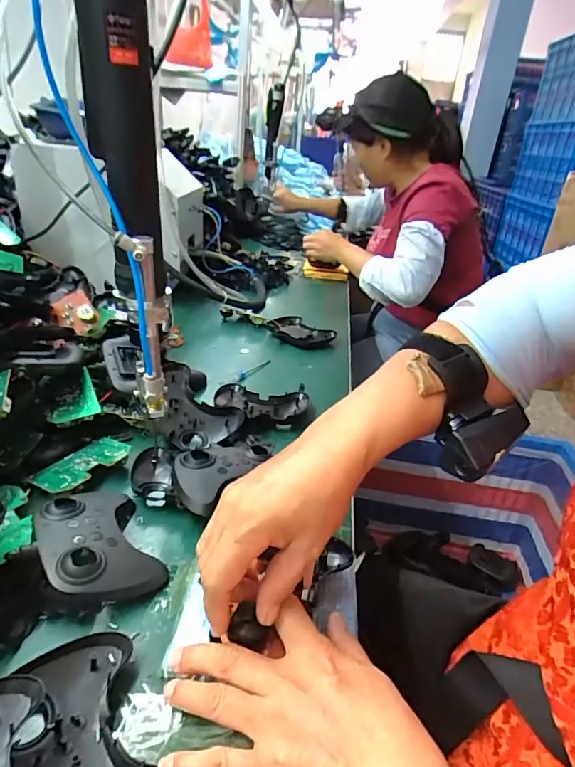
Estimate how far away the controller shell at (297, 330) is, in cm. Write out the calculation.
Edge pixels: (268, 321), (330, 344)
Real span ≈ 12.1 cm
Span in the image = √((330 - 268)² + (344 - 321)²) = 66 px
Focal length ≈ 470 px
Distance = focal length × real span / span in the image = 470 × 12.1 / 66 = 86.2 cm
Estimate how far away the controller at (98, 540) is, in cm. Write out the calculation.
Edge pixels: (42, 566), (167, 567)
Real span ≈ 10.3 cm
Span in the image = √((167 - 42)² + (567 - 566)²) = 125 px
Distance = focal length × real span / span in the image = 470 × 10.3 / 125 = 38.7 cm
